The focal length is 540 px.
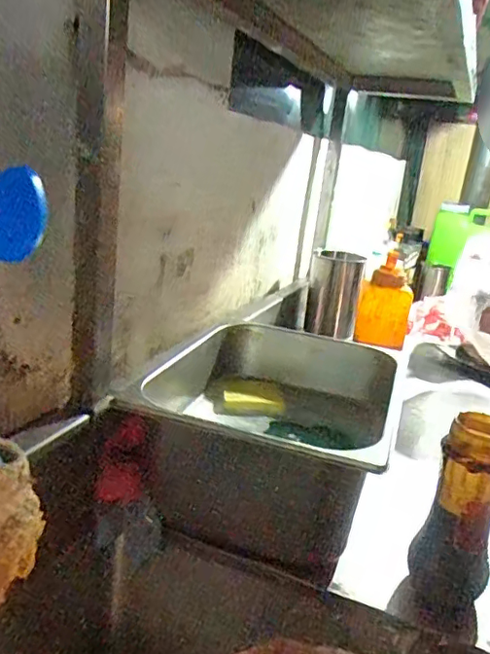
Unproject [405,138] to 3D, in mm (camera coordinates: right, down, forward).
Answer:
(678, -792, 2283)

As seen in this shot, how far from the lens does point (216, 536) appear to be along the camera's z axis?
0.538 meters

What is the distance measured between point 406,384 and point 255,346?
39.9 centimetres

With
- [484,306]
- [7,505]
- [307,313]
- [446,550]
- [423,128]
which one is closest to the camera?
[7,505]

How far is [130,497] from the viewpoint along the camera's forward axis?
55.4 cm

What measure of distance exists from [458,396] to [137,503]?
61.7 centimetres

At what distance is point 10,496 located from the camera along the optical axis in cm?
14.4

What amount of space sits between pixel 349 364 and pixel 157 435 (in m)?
0.284

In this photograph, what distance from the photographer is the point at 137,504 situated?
1.811ft

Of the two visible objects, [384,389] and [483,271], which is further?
[483,271]

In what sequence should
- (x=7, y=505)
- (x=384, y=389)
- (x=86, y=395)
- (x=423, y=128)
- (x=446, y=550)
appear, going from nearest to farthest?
1. (x=7, y=505)
2. (x=446, y=550)
3. (x=86, y=395)
4. (x=384, y=389)
5. (x=423, y=128)

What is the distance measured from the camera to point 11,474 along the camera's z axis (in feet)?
0.474

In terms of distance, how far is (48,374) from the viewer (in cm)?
53.9

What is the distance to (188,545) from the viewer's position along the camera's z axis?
540 mm

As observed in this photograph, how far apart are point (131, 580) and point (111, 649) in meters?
0.061

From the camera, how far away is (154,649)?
516mm

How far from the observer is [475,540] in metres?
0.457

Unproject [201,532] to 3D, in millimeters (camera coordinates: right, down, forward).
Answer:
(-43, 206, 541)

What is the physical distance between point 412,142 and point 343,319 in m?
1.310

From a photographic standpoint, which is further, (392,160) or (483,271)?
(392,160)

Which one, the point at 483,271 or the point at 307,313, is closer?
the point at 483,271

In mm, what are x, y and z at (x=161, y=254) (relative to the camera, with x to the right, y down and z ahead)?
(-112, -98, 738)

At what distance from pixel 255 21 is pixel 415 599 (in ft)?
2.180
